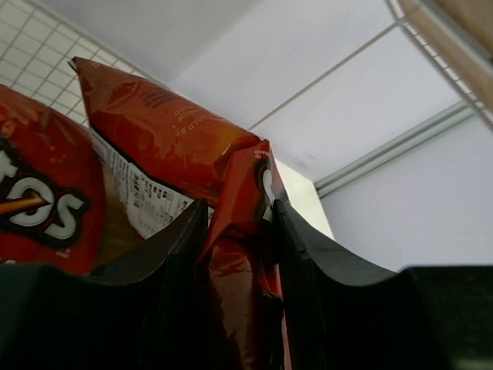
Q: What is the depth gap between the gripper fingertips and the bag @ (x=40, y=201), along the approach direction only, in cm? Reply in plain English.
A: It's 0.9 cm.
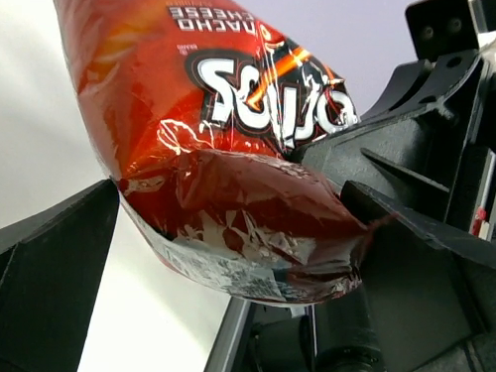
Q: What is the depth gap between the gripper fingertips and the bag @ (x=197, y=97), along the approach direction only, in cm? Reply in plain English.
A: It's 1.4 cm.
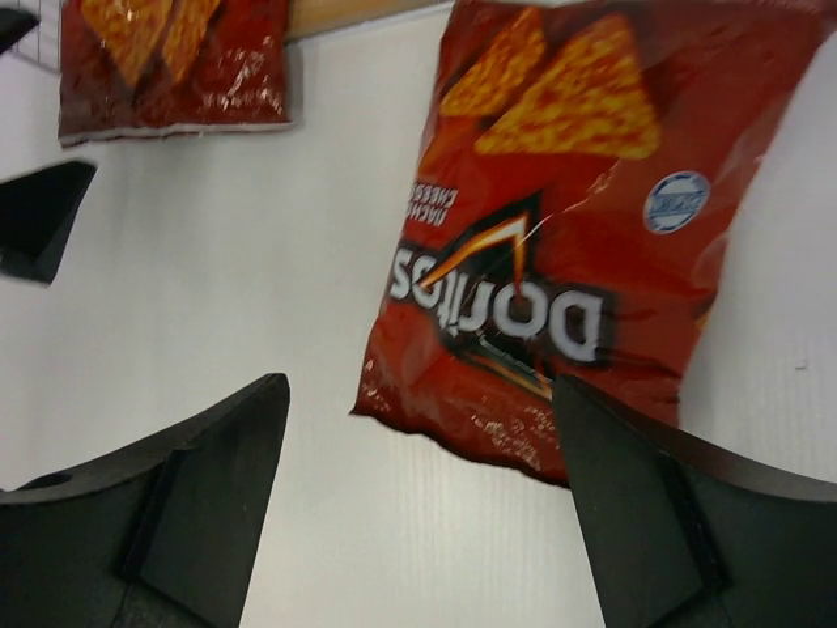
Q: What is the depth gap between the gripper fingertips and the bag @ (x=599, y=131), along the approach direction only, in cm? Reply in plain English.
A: It's 9.0 cm.
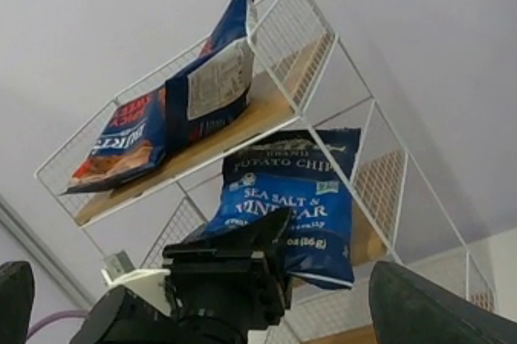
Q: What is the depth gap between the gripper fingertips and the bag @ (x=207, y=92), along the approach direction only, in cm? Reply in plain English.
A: It's 34.0 cm.
